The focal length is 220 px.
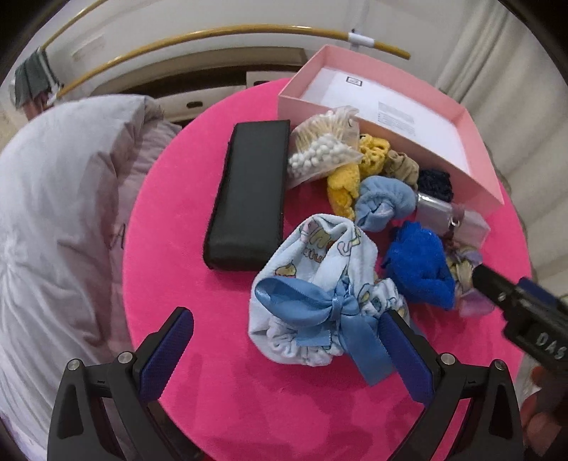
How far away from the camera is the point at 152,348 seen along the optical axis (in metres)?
0.072

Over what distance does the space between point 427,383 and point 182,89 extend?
1232mm

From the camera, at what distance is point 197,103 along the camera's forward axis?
88.8cm

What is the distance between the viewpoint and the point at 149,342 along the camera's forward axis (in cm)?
7.5

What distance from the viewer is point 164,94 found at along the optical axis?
0.789m

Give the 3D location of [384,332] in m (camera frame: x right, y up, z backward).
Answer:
(0.051, -0.046, -0.105)

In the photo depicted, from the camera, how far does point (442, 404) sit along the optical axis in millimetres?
42

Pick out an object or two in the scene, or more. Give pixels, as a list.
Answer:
- blue satin bow (320, 294)
- black rectangular padded case (249, 195)
- yellow crocheted scrunchie (359, 167)

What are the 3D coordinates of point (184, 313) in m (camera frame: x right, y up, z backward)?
(-0.052, -0.034, -0.101)

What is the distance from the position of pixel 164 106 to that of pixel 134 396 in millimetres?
1240

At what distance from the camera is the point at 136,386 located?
2.10 inches

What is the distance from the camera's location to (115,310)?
340 millimetres

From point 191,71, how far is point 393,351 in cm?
119.4

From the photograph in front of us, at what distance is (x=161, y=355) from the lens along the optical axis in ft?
0.244
